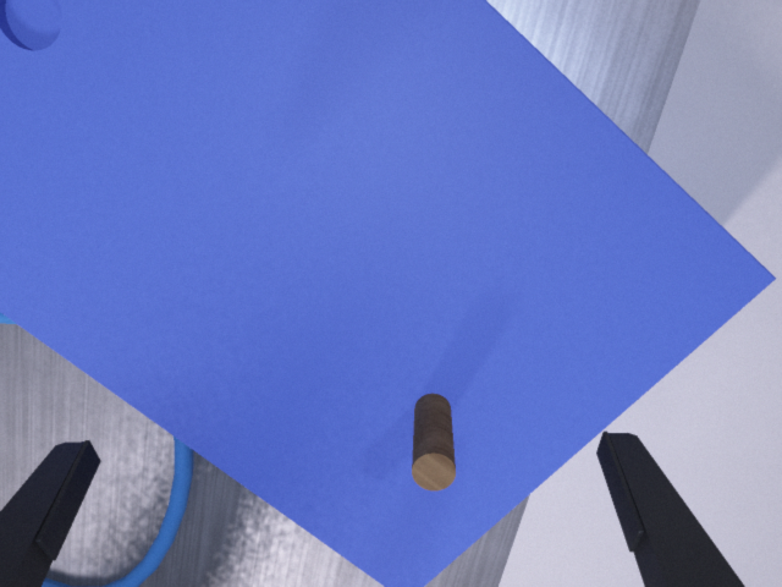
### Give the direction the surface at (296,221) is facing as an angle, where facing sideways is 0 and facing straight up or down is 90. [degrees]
90°

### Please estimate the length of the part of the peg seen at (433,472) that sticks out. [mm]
30 millimeters

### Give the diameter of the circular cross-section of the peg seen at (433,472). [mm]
11 millimeters

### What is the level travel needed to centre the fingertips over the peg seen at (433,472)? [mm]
28 millimeters

